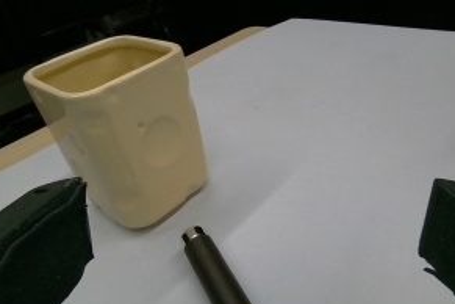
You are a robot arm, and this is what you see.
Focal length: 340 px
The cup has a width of 9.7 centimetres.
